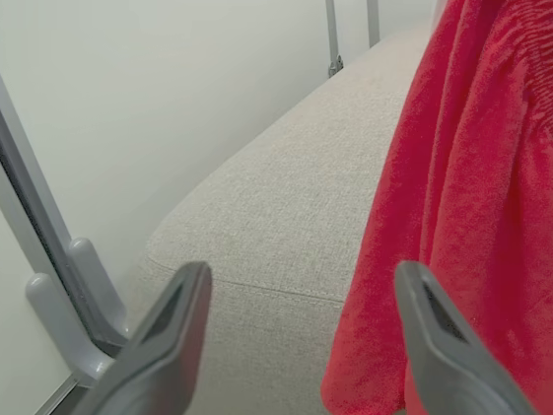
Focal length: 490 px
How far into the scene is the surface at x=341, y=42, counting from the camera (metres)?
1.578 metres
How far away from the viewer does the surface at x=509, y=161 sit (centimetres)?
15.1 centimetres
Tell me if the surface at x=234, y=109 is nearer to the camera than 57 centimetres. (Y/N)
N
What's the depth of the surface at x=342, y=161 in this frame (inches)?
18.5 inches
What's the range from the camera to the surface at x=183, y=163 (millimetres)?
904 millimetres
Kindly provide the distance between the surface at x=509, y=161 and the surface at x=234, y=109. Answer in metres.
0.924 metres
